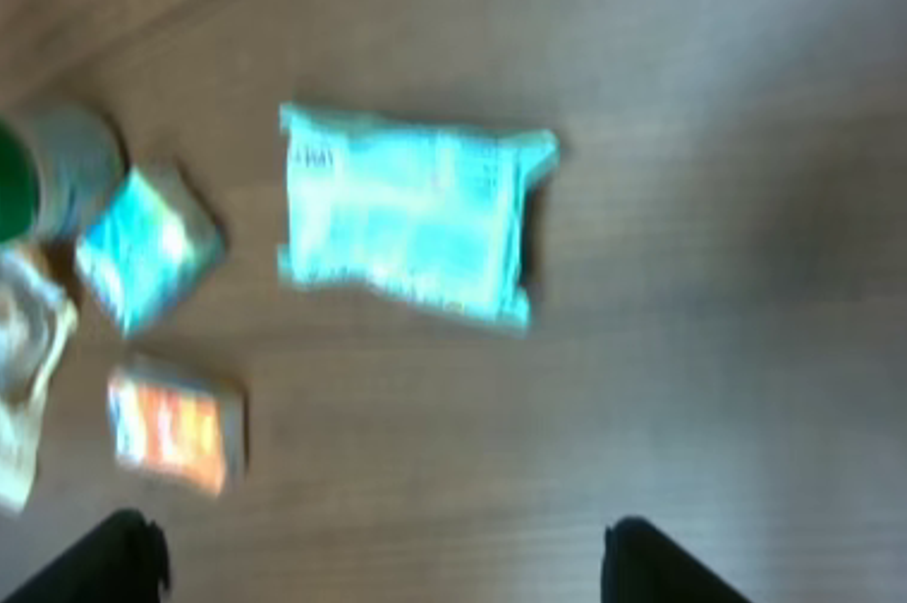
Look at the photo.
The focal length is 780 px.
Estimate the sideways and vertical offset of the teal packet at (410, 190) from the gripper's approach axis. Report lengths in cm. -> Move the gripper 0.3cm to the right and 3.2cm down.
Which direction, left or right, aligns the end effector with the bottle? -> Going by the photo, left.
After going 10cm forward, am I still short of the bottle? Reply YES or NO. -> YES.
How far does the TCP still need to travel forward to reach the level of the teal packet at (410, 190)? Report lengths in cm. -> Something like 23.3cm.
